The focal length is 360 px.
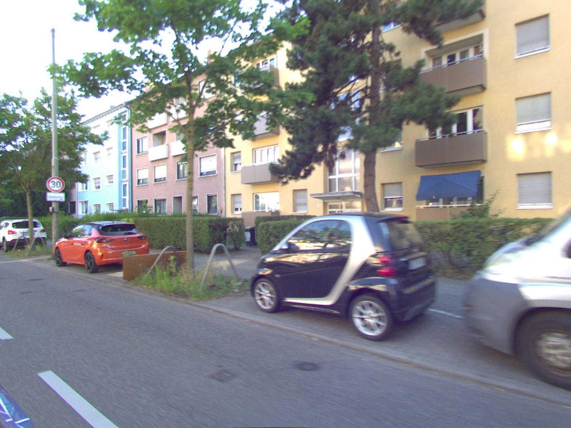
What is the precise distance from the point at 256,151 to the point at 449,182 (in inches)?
479

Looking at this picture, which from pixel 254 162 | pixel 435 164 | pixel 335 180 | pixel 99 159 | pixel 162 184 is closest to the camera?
pixel 435 164

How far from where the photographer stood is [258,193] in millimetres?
22186

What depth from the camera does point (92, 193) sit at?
1509 inches

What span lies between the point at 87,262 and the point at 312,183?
12257 mm

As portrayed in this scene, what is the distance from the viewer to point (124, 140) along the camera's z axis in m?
35.0

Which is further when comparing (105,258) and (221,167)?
(221,167)

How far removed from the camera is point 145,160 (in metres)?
31.4

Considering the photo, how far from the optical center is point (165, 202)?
1184 inches

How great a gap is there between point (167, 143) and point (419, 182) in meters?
21.0

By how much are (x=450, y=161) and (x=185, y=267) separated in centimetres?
1092

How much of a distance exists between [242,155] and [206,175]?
4380 mm

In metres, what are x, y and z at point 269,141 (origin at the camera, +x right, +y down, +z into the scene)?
(-0.95, -4.27, 21.54)

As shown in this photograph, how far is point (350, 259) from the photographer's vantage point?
4686mm

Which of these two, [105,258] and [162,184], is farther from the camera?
[162,184]

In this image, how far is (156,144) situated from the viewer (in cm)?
3096

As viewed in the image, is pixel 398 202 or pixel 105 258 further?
pixel 398 202

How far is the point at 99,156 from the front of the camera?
37929 millimetres

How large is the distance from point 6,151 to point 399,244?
17578 mm

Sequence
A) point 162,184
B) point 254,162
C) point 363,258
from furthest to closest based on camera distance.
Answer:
point 162,184, point 254,162, point 363,258

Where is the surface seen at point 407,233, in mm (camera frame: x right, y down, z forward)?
(1591, 242, 4713)

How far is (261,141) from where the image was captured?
21975 mm

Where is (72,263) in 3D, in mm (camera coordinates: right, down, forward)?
(-6551, 1492, 10799)
